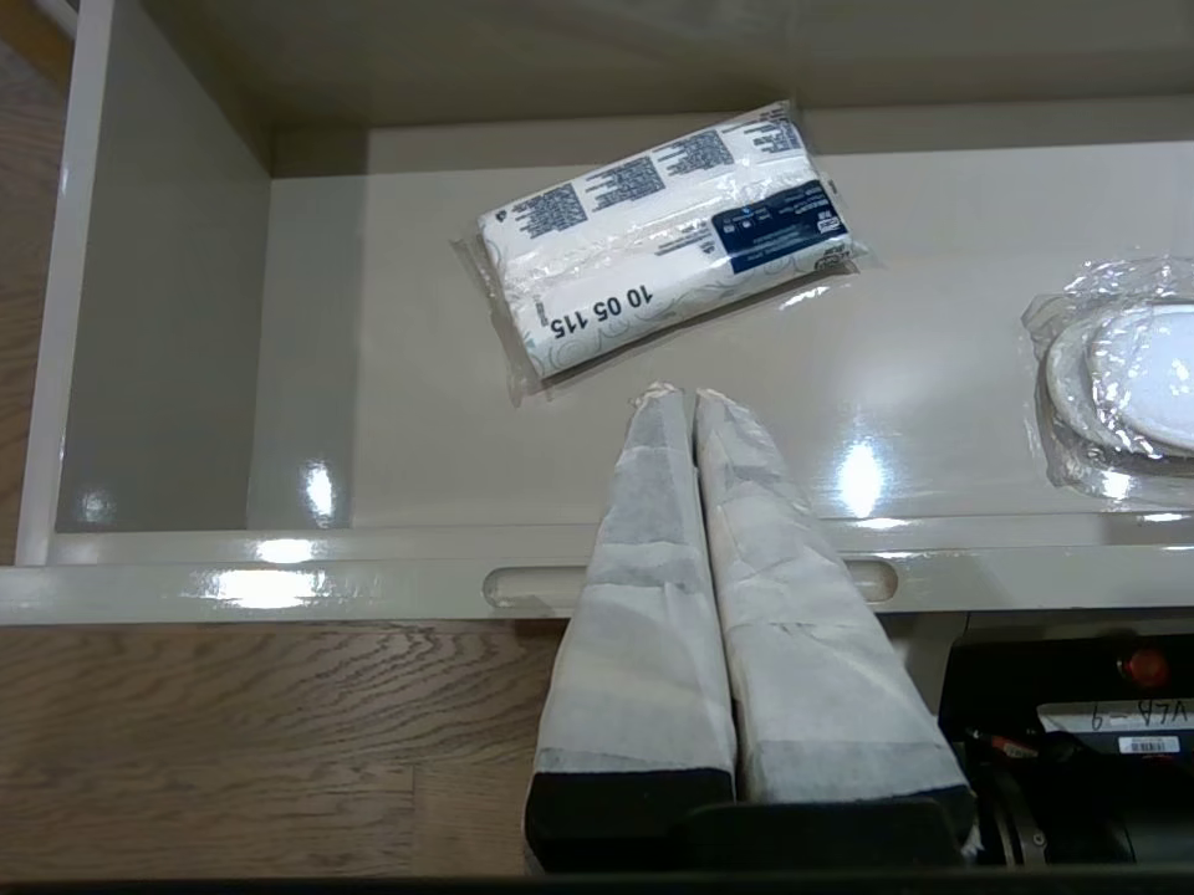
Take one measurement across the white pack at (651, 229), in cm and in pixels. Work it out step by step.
Real size: about 10.0 cm
Edge pixels: (624, 157), (687, 322)
Size in the image = sqrt((687 - 624)^2 + (322 - 157)^2) = 177 px
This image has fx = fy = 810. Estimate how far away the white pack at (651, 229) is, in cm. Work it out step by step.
Depth = focal length * real size / size in the image = 810 * 10.0 / 177 = 45.8 cm
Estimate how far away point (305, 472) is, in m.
0.459
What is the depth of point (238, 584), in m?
0.281
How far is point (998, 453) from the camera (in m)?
0.447
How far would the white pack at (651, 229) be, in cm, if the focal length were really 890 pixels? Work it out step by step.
Depth = focal length * real size / size in the image = 890 * 10.0 / 177 = 50.3 cm
